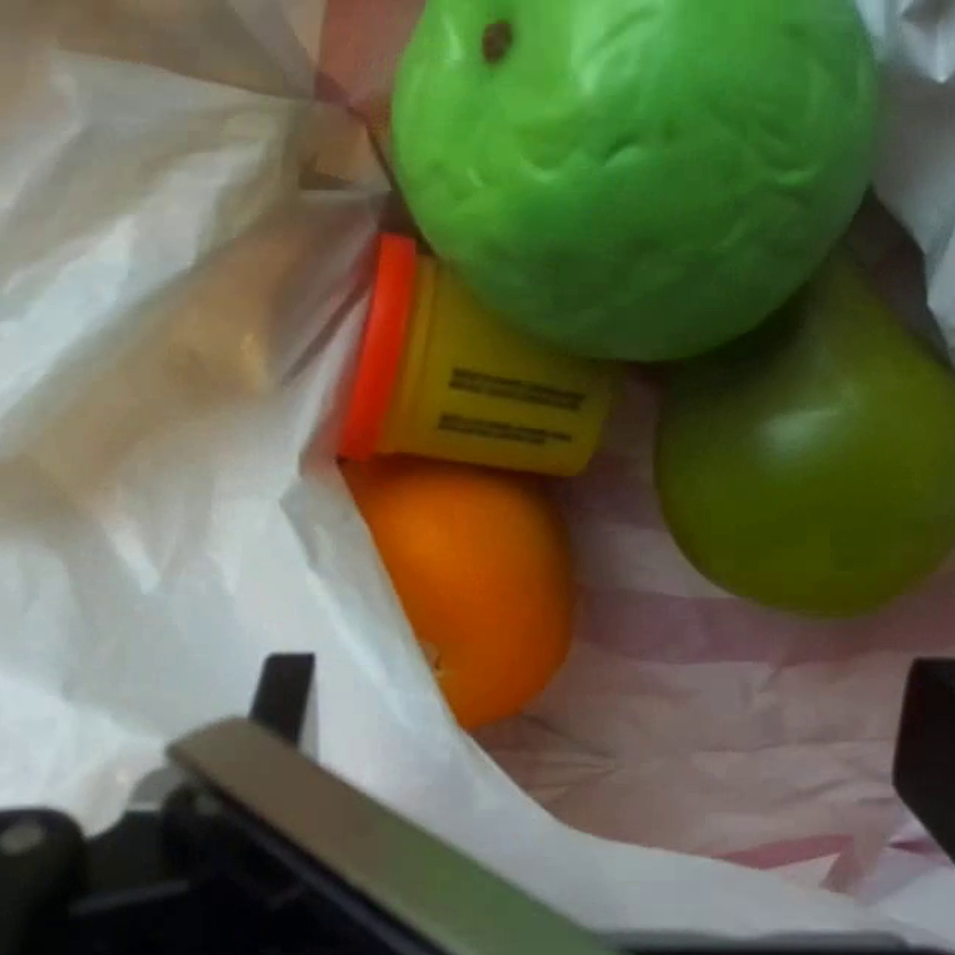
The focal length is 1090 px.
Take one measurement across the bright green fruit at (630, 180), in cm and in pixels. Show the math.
Physical span ≈ 7.9 cm
Opposite edges: (396, 180), (869, 180)
Span in pixels = 869 - 396 = 473 px
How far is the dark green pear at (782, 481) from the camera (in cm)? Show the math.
Physical span ≈ 6.5 cm
Opposite edges: (681, 553), (950, 364)
Span in pixels = √((950 - 681)² + (553 - 364)²) = 329 px
Depth = focal length · physical span / span in pixels = 1090 · 6.5 / 329 = 21.5 cm
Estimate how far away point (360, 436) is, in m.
0.231
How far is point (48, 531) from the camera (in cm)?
21.3
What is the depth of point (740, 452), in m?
0.220
